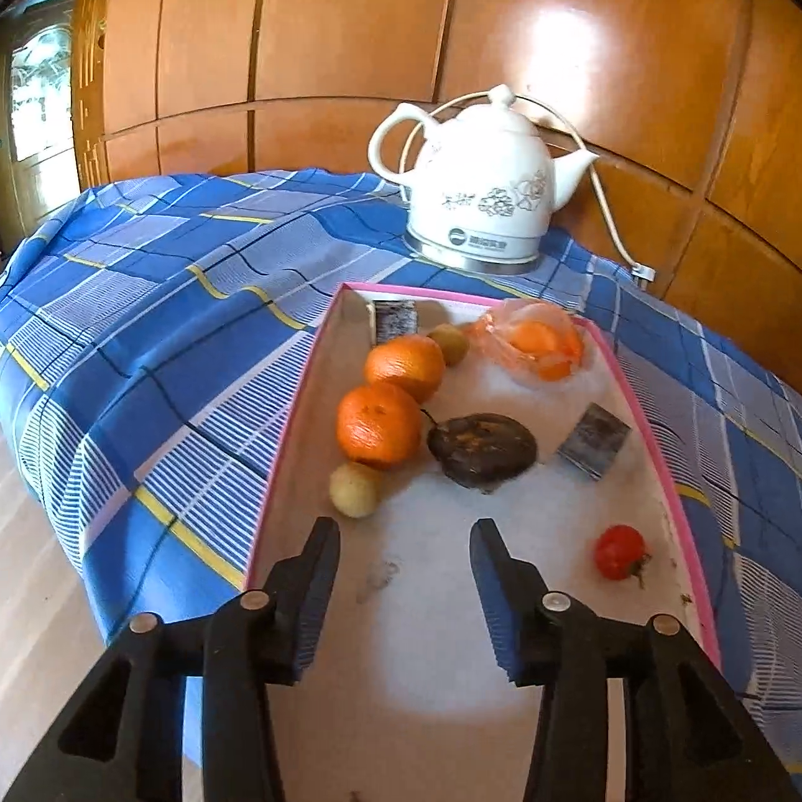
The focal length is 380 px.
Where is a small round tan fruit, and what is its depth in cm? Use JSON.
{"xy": [355, 486], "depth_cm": 15.6}
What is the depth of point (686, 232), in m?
0.361
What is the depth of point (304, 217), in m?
0.357
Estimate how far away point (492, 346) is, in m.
0.215
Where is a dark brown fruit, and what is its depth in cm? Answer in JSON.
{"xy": [487, 449], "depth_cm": 15.9}
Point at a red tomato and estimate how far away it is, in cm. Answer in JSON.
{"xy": [622, 556], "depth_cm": 13.9}
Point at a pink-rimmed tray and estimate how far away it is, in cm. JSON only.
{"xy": [404, 707], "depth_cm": 11.2}
